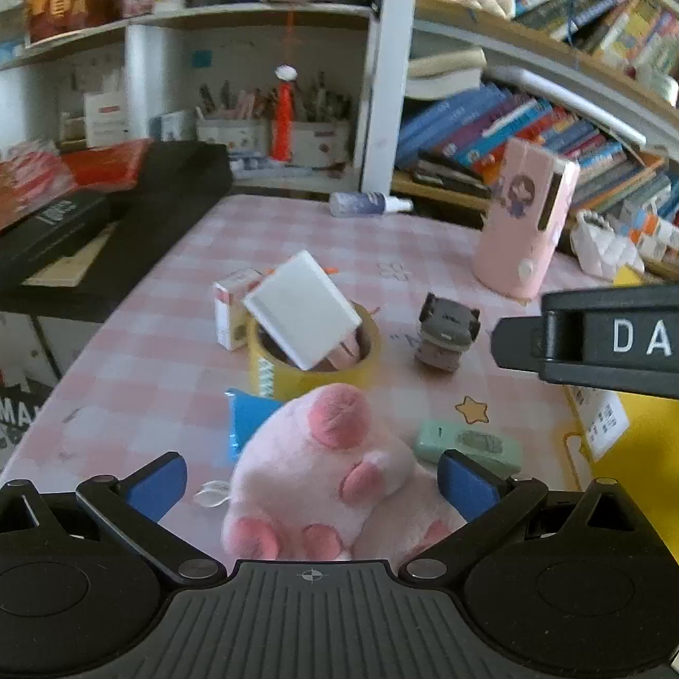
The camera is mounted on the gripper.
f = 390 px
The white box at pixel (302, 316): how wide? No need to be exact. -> about 2 inches
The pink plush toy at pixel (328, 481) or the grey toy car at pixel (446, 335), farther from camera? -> the grey toy car
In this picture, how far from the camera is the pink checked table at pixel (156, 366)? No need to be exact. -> about 10 inches
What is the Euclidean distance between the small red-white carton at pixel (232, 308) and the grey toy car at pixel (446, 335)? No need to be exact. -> about 6 inches
